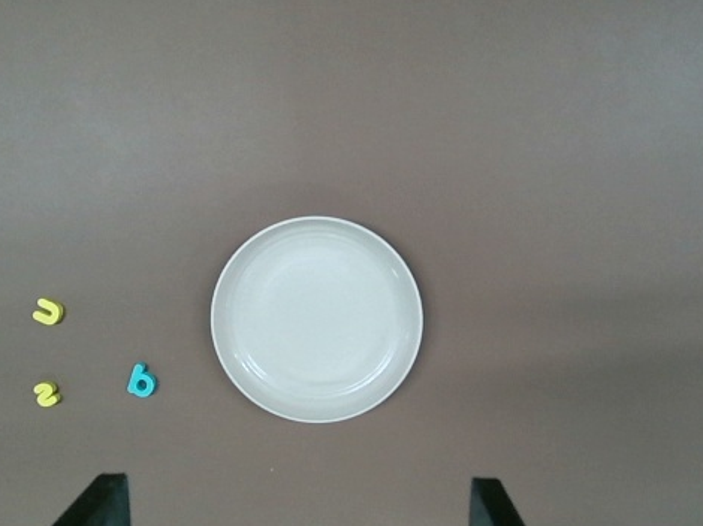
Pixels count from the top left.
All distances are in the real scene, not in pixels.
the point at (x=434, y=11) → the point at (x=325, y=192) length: 7.5 inches
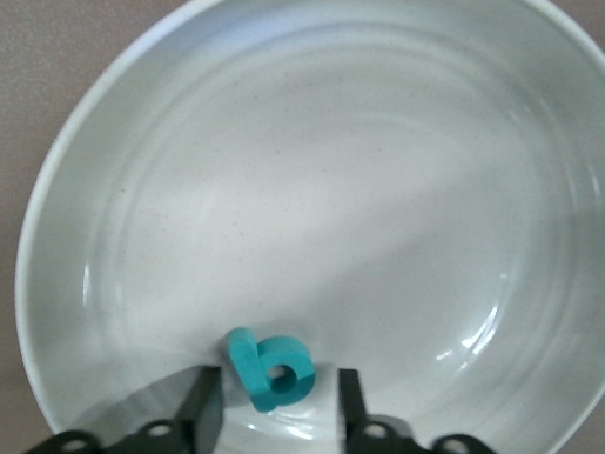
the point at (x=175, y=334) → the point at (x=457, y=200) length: 4.1 inches
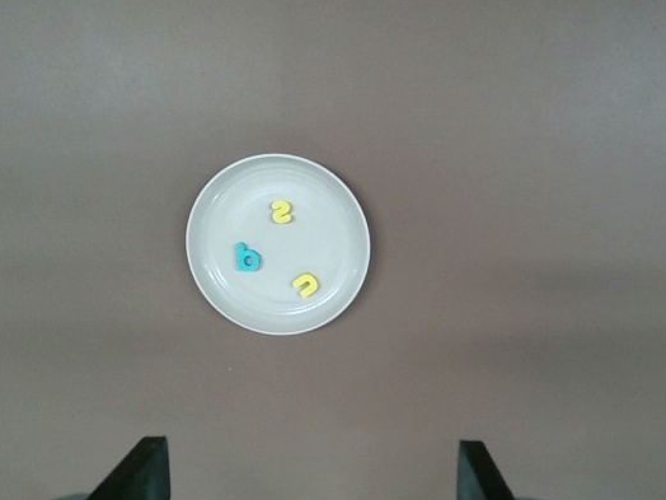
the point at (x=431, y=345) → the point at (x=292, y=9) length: 15.4 inches
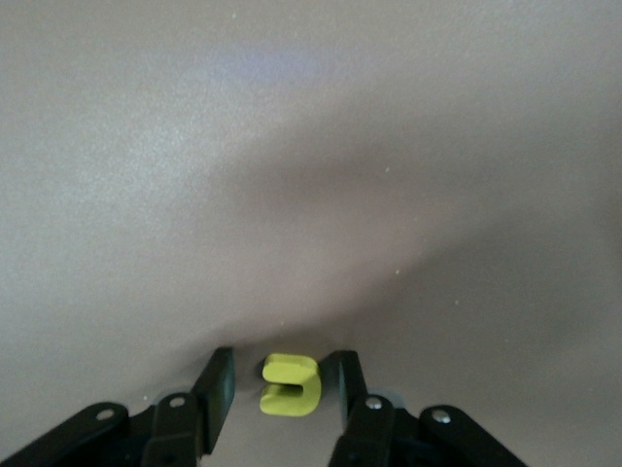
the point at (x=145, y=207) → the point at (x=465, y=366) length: 5.7 inches
